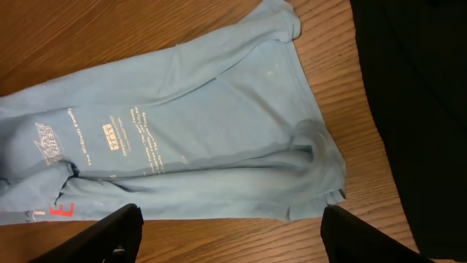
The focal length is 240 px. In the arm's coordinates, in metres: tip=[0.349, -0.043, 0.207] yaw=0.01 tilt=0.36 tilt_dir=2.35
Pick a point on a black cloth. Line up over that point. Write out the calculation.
Black cloth: at (416, 87)
Going straight down, the gripper lands at: (275, 130)
Gap right in the image ≈ 0.146 m
Gap up in the image ≈ 0.055 m
Image right, in the arm's axes = (cos(yaw), sin(yaw)) = (cos(0.01), sin(0.01)) = (1.000, 0.010)
Image up, in the arm's axes = (-sin(yaw), cos(yaw)) = (-0.010, 1.000)
Move = gap right × image right + gap up × image up = 0.146 × (1.000, 0.010) + 0.055 × (-0.010, 1.000) = (0.145, 0.056) m
New position = tip + move = (0.349, -0.043) + (0.145, 0.056) = (0.494, 0.013) m
Distance to move = √(0.145² + 0.056²) = 0.155 m
Lined up before the move (within 0.02 m)? 0.155 ≥ 0.02, so no
